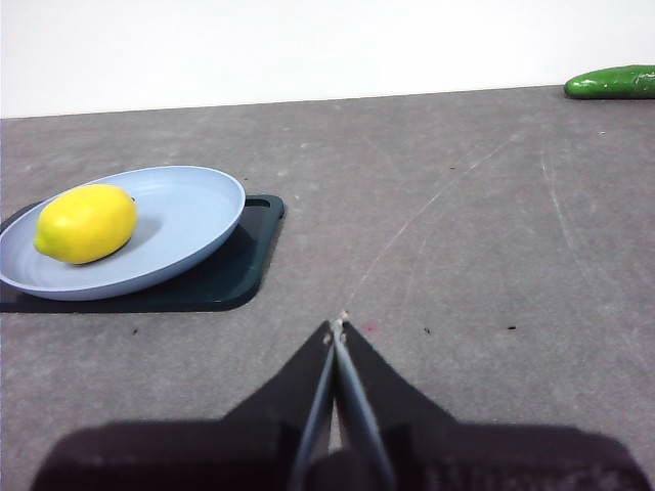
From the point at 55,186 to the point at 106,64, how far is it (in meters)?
0.30

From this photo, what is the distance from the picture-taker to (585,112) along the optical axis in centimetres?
61.6

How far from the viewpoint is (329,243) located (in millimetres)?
394

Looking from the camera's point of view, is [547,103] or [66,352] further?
[547,103]

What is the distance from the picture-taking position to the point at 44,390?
11.00 inches

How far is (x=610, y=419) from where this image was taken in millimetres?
237

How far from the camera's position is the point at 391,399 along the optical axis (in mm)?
86

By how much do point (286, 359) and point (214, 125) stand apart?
489 millimetres

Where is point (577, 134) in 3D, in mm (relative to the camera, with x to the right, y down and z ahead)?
(289, -131, 553)

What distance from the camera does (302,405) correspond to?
3.31 inches

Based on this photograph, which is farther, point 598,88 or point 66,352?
point 598,88

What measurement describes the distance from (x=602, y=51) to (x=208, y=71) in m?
0.61

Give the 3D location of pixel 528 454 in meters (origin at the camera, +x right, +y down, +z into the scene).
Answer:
(0.022, 0.024, 0.054)

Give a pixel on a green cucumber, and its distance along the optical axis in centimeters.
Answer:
[613,82], 63.5 centimeters

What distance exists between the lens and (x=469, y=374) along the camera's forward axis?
0.27 metres

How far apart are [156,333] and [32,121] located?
25.45 inches

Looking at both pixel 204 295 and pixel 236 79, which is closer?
pixel 204 295

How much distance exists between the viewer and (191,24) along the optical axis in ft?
2.31
